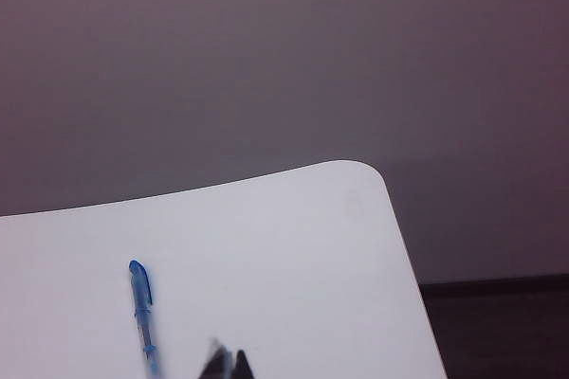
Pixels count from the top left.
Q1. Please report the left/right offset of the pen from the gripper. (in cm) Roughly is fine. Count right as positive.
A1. -11

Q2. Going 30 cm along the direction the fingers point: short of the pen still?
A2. no

